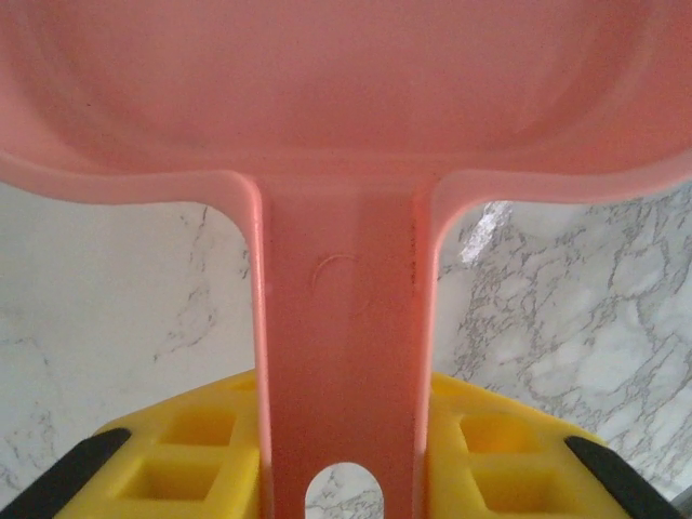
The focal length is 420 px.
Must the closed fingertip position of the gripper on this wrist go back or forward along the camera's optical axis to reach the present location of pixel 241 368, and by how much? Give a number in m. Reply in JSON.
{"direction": "forward", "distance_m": 0.054}

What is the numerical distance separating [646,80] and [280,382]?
0.086 meters

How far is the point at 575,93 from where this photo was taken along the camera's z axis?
8.9 cm

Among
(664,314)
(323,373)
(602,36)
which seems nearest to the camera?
(323,373)

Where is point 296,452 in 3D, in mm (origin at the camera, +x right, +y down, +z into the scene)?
(-8, 31, 67)

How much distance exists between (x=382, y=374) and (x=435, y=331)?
8.3 centimetres

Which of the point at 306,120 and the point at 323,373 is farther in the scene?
the point at 306,120

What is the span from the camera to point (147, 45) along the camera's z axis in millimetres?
94

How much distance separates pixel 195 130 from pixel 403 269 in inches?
2.60

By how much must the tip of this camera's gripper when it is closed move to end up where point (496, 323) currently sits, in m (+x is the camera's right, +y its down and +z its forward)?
(0.051, -0.007, 0.048)

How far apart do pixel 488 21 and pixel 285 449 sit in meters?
0.095

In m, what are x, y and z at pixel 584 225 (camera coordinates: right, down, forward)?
(0.072, -0.010, 0.127)

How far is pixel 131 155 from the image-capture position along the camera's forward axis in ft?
0.302

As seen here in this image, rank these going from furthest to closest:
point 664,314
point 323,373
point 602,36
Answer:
point 664,314, point 602,36, point 323,373

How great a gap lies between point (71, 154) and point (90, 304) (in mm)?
73

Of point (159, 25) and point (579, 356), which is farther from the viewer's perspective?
point (579, 356)

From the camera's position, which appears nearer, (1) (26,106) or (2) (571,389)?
(1) (26,106)

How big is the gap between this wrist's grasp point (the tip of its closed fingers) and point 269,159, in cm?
5.6

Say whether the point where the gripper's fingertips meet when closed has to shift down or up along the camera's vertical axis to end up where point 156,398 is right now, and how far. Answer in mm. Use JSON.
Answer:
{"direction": "down", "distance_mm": 22}

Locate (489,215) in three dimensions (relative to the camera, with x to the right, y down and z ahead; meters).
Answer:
(0.043, -0.012, 0.124)

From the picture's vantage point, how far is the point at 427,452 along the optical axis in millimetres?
65

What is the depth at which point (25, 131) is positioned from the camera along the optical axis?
7.3 centimetres

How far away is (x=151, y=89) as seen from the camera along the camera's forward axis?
0.097 m

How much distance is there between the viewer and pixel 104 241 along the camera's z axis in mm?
125

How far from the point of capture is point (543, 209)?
0.124 m

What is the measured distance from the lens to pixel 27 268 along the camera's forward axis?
12.9 centimetres

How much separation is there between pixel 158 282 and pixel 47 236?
0.034m
